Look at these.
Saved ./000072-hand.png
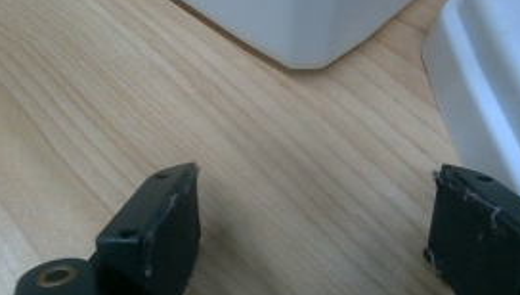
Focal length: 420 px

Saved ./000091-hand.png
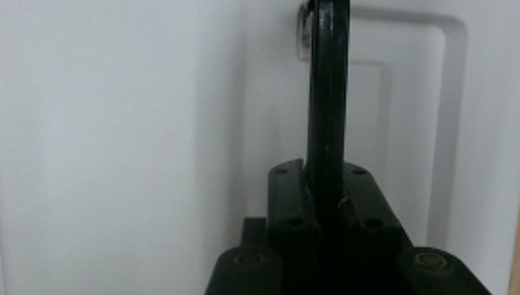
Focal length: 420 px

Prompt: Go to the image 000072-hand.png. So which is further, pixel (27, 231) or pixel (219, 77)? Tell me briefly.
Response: Pixel (219, 77) is the farther one.

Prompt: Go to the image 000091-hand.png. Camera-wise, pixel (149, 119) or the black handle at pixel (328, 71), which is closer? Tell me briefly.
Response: The nearer one is the black handle at pixel (328, 71).

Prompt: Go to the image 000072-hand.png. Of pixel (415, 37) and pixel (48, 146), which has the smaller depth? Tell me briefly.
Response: pixel (48, 146)

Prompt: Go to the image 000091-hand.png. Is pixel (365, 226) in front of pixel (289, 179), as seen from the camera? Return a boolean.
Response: true

